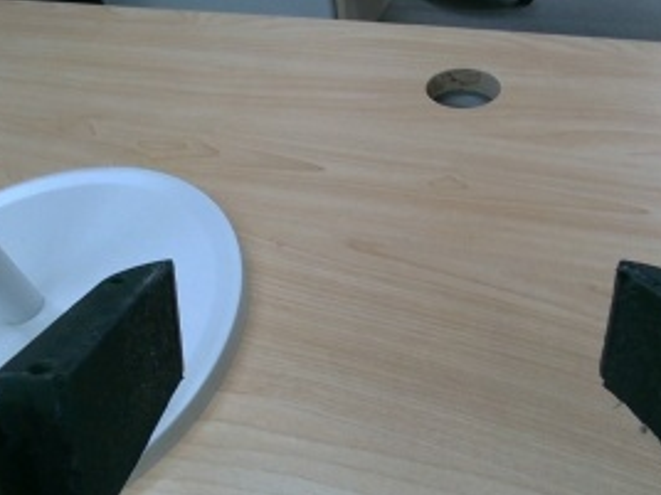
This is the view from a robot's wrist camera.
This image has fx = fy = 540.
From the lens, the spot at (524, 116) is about 33 centimeters away.
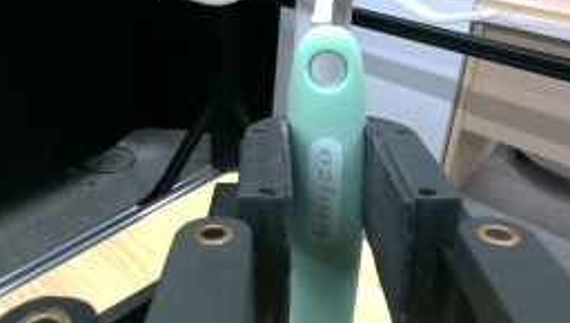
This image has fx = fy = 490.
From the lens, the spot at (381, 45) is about 157 centimeters away.
